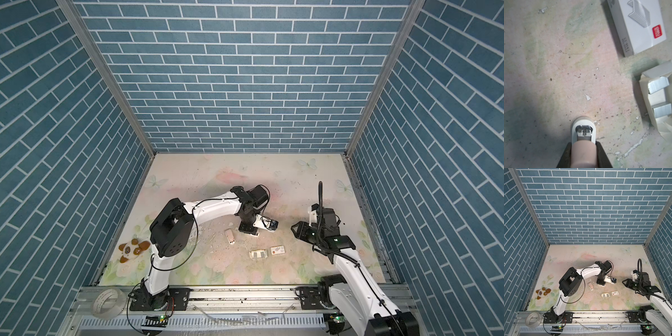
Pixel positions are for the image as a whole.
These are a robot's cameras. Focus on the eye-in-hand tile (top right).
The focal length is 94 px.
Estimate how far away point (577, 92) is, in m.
0.11
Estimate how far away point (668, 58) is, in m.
0.10
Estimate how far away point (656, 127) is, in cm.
10.5
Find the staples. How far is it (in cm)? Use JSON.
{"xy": [658, 86], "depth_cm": 10.0}
